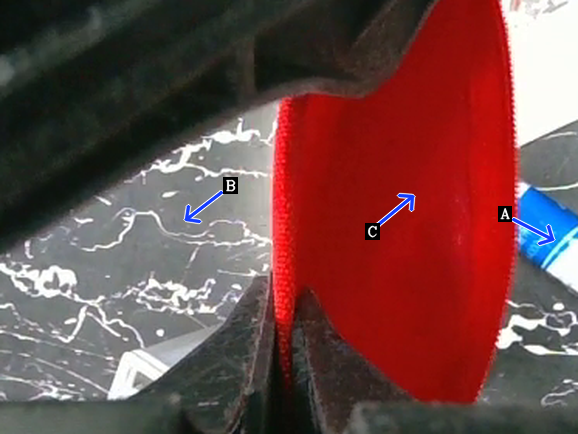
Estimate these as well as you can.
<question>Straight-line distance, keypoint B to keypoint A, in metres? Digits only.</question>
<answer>0.246</answer>
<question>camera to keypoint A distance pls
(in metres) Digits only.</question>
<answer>0.301</answer>
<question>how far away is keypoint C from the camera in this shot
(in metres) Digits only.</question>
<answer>0.164</answer>
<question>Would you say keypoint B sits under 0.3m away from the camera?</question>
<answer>no</answer>
